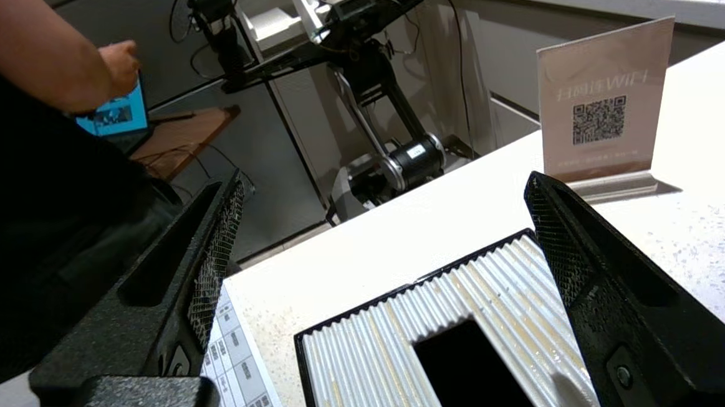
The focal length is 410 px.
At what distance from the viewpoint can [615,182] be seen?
15.89 inches

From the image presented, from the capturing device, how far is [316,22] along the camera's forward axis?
3.949 feet

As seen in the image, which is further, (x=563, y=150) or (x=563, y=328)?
(x=563, y=150)

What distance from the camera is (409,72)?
1707 millimetres

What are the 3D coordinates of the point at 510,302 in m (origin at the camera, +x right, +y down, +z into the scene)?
(0.064, 0.043, 0.176)

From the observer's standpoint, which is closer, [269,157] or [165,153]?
[165,153]

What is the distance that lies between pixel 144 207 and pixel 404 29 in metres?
1.341

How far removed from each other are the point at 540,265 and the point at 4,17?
22.60 inches

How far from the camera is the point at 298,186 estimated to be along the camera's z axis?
5.924 ft

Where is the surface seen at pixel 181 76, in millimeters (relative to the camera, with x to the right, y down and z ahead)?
(-643, -451, 1418)

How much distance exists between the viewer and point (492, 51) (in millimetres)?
1285

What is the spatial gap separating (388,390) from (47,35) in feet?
1.795

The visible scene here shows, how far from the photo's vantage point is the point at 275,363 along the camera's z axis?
36.2 cm

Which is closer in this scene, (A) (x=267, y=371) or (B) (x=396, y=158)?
(A) (x=267, y=371)

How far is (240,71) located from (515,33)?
796mm

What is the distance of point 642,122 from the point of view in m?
0.372

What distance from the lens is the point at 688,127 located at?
443 mm
